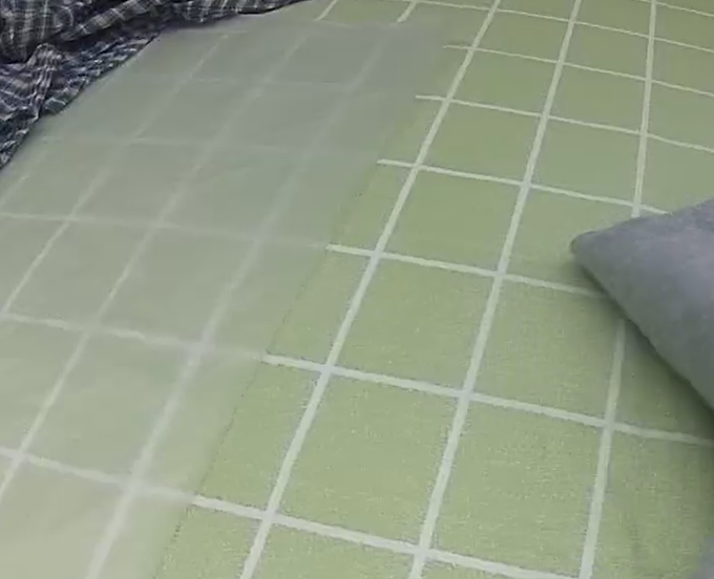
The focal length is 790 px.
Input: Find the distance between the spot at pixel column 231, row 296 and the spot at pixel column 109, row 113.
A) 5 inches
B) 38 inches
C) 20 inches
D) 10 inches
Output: A) 5 inches
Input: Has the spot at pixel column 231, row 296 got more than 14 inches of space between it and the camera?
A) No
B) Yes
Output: A) No
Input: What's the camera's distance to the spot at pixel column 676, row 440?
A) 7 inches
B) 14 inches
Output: A) 7 inches
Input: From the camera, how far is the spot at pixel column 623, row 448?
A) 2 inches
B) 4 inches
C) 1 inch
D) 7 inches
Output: D) 7 inches
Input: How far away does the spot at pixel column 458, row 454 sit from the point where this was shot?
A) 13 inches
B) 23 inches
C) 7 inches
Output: C) 7 inches
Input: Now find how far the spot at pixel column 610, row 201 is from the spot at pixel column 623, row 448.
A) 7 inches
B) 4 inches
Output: B) 4 inches
